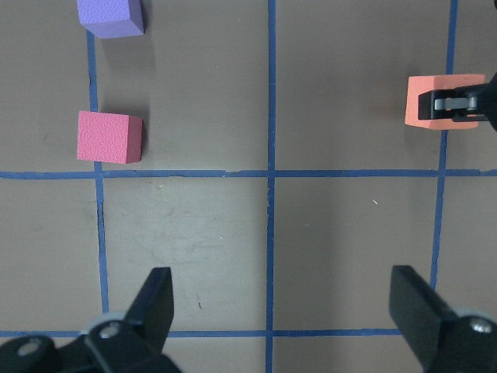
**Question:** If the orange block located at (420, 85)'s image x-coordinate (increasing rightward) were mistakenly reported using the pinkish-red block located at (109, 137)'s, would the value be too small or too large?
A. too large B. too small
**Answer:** B

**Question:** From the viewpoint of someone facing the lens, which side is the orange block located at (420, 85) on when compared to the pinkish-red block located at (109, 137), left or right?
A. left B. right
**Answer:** A

